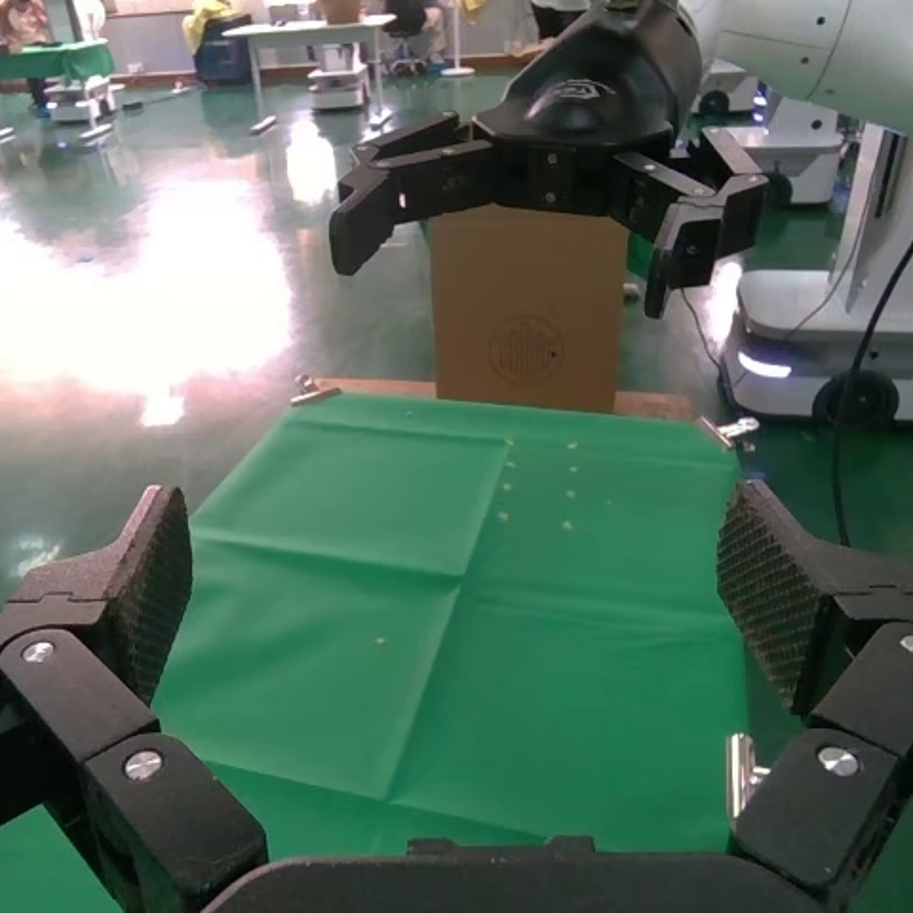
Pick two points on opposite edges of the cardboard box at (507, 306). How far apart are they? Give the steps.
Real size ≈ 35.2 cm
Opposite edges: (432, 301), (620, 315)
Size in the image = √((620 − 432)² + (315 − 301)²) = 189 px
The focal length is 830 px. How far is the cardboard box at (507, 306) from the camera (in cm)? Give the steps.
Depth = focal length × real size ÷ size in the image = 830 × 35.2 ÷ 189 = 154.6 cm
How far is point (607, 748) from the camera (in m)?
0.629
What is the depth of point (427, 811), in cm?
59.2
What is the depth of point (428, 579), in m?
0.795
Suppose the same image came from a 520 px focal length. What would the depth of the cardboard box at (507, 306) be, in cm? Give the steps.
Depth = focal length × real size ÷ size in the image = 520 × 35.2 ÷ 189 = 96.8 cm
